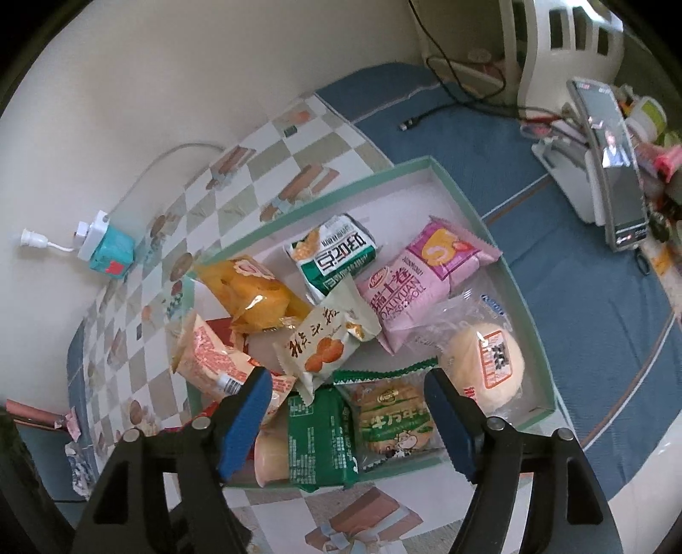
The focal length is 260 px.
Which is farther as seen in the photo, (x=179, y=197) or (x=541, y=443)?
(x=179, y=197)

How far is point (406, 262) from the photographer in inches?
6.76

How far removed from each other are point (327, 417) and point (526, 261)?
0.650ft

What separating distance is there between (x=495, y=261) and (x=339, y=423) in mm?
158

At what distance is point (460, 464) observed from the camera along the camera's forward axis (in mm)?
65

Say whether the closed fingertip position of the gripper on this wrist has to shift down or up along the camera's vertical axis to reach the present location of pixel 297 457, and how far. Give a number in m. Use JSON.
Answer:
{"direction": "down", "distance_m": 0.069}

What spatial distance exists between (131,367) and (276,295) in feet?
1.081

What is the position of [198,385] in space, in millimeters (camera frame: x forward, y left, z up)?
(168, 111, -64)

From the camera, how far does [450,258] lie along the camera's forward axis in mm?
163

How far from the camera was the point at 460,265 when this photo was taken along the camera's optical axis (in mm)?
162

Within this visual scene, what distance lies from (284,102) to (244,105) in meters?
0.073

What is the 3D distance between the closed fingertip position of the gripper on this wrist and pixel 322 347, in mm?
47

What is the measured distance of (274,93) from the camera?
0.346 m

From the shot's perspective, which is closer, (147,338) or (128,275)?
(147,338)

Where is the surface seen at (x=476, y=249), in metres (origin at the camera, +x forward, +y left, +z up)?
(0.163, -0.090, 0.035)

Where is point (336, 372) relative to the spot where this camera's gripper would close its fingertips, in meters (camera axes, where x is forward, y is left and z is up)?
(0.035, 0.007, -0.010)

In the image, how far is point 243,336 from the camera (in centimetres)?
22.7

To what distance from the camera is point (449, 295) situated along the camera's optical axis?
0.556 feet

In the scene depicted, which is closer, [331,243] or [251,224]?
[331,243]

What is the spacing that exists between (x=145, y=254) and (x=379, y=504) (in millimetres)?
530

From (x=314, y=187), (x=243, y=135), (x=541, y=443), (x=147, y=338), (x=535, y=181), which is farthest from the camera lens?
(x=243, y=135)

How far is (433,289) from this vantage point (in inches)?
6.42

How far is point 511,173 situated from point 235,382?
311 mm

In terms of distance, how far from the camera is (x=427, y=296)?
16.3 centimetres

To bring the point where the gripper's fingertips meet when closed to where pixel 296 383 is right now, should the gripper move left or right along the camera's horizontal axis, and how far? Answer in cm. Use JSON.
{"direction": "left", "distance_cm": 3.7}

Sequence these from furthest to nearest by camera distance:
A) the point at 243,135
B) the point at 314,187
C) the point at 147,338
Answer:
the point at 243,135 > the point at 147,338 > the point at 314,187

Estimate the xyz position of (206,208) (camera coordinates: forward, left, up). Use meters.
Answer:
(0.345, 0.214, 0.142)
